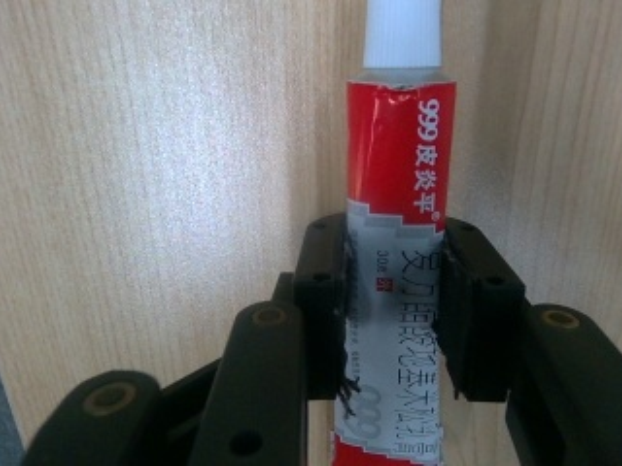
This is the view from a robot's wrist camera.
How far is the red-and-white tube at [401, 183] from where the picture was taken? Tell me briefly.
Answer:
Roughly 77 mm from the viewpoint.
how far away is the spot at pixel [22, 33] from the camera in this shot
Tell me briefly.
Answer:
94 mm or so.
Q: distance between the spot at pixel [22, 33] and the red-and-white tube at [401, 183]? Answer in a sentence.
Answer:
I get 86 mm.
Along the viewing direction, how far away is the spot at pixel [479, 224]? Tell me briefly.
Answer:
100 mm or so.
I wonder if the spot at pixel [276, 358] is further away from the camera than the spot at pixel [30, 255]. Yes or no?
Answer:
No.
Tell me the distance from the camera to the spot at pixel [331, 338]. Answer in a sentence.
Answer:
Its depth is about 80 mm.
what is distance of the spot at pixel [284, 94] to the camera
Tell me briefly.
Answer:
95 mm or so.
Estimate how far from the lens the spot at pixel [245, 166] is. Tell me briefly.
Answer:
Around 101 mm.
